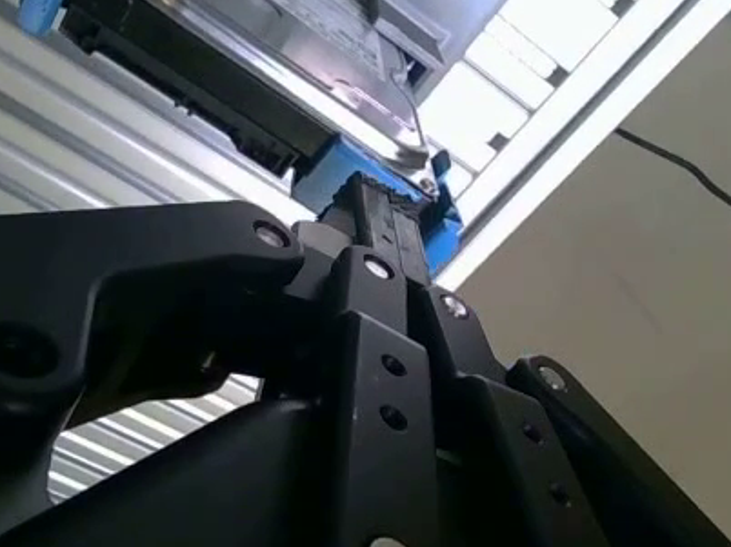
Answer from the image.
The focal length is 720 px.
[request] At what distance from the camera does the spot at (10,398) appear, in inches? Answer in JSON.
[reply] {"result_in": 2.5}
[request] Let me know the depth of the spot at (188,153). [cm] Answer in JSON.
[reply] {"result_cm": 34.0}
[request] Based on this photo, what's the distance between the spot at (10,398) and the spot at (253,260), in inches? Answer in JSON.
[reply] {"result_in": 1.6}
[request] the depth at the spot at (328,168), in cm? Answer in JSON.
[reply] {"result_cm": 17.4}
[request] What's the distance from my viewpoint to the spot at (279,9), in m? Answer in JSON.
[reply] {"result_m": 0.195}
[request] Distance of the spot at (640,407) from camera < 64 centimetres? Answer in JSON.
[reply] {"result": false}
